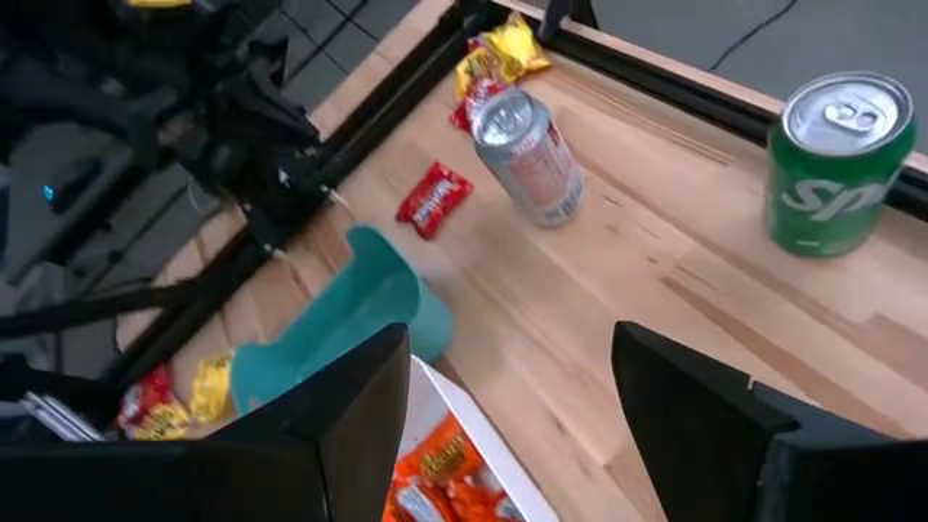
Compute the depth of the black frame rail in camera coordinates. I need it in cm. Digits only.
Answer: 64.1
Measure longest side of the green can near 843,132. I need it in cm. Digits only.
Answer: 12.0
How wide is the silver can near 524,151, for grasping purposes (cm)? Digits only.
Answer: 5.8
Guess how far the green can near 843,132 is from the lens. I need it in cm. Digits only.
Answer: 24.3
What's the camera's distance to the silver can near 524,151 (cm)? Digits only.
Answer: 35.8
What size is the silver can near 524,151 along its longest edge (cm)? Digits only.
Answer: 12.7
